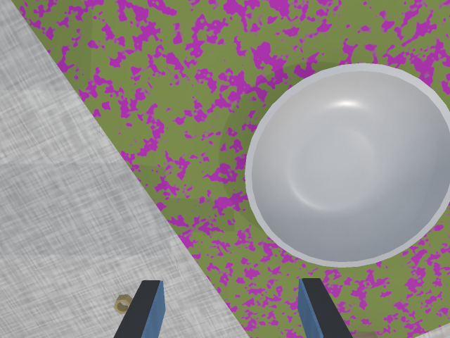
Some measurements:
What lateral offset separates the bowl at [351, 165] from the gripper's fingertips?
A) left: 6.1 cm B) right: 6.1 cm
B) right: 6.1 cm
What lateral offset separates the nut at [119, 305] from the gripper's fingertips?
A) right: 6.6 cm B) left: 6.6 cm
B) left: 6.6 cm
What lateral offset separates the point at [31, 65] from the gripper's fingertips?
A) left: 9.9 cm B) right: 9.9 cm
A) left: 9.9 cm
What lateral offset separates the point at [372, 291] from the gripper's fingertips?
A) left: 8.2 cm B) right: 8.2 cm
B) right: 8.2 cm
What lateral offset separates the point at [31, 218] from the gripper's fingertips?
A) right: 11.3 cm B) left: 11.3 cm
B) left: 11.3 cm
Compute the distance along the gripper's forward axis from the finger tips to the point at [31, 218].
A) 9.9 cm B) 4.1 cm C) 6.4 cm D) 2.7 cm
C) 6.4 cm
